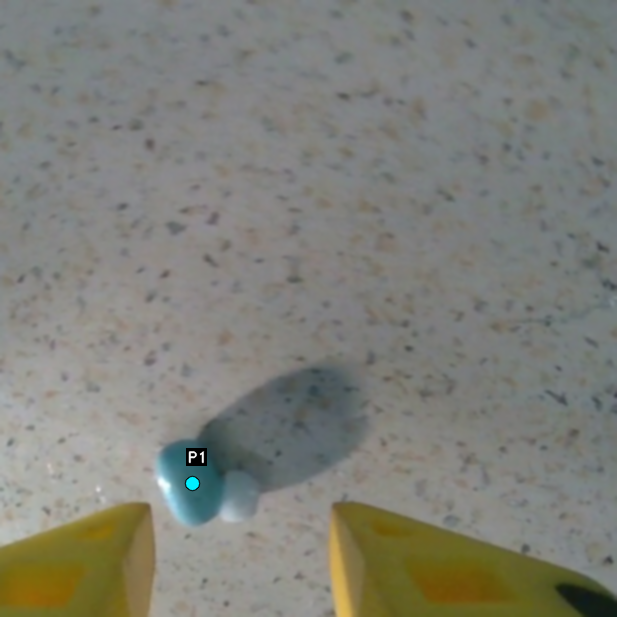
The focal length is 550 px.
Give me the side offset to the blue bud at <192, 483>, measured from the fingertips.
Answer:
1.1 centimetres to the left.
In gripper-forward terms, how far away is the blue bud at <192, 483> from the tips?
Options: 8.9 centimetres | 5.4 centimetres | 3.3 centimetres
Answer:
3.3 centimetres
